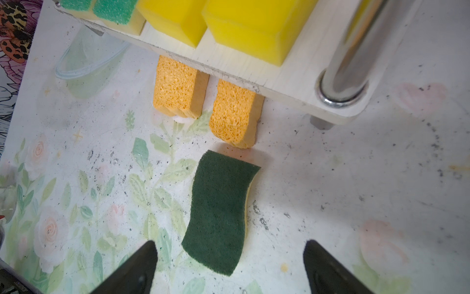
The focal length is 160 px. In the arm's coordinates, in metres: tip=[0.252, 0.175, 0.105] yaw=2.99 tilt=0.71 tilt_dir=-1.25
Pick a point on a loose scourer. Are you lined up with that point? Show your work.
Loose scourer: pixel (220, 211)
Spot straight below the gripper: (261, 216)
Error right in the picture: about -0.039 m
Error up in the picture: about 0.007 m
Picture right, in the arm's axes = (cos(yaw), sin(yaw)) = (cos(2.99), sin(2.99)) = (-0.989, 0.151)
Picture up, in the arm's axes = (-sin(yaw), cos(yaw)) = (-0.151, -0.989)
Move = error right * picture right + error up * picture up = -0.039 * (-0.989, 0.151) + 0.007 * (-0.151, -0.989) = (0.038, -0.013) m
New position = tip + move = (0.252, 0.175) + (0.038, -0.013) = (0.290, 0.162) m
Distance to move = sqrt(0.038^2 + (-0.013)^2) = 0.040 m
Lined up (within 0.02 m)? 0.040 >= 0.02, so no
